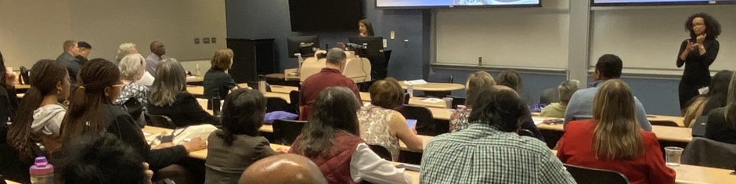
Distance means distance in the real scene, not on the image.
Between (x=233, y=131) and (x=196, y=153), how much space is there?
86 centimetres

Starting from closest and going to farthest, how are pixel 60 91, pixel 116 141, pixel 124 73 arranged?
1. pixel 116 141
2. pixel 60 91
3. pixel 124 73

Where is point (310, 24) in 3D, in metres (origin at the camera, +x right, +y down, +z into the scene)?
(-0.86, -1.00, 10.45)

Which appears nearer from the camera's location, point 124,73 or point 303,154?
point 303,154

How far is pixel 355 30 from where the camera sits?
1008 centimetres

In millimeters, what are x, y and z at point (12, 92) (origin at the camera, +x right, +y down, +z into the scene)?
(-3012, 5, 5953)

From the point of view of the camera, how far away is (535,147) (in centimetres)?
243

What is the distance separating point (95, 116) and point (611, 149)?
2.43 meters

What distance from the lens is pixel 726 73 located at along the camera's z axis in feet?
14.9

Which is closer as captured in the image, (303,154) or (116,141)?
(116,141)

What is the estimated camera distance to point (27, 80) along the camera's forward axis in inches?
301

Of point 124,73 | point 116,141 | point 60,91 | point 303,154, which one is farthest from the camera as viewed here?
point 124,73

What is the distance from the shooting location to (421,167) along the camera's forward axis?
105 inches

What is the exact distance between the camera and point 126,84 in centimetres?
572

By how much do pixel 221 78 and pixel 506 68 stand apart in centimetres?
425

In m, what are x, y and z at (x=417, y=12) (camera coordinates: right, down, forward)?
(0.67, -1.08, 9.53)

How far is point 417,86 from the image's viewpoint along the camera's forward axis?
7.64m

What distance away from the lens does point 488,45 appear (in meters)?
9.36

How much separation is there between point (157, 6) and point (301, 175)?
10362mm

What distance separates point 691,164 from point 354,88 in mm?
2321

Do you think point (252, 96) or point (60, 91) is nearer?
point (252, 96)

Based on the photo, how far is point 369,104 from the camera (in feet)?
14.0

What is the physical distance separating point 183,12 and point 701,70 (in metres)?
8.02
